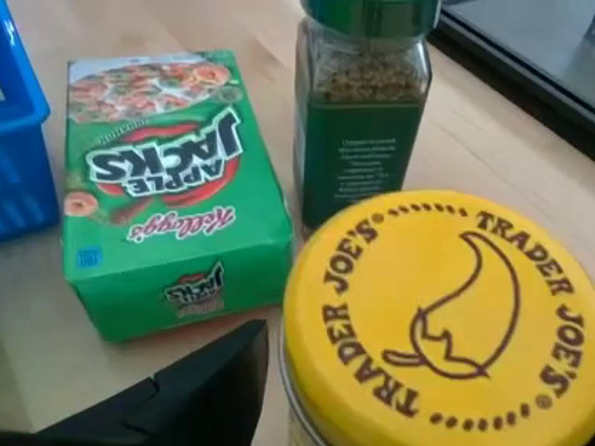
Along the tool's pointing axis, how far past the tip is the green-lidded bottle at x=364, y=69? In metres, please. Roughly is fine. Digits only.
0.06
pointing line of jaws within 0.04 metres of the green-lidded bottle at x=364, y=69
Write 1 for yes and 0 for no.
0
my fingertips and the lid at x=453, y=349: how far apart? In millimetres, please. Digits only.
48
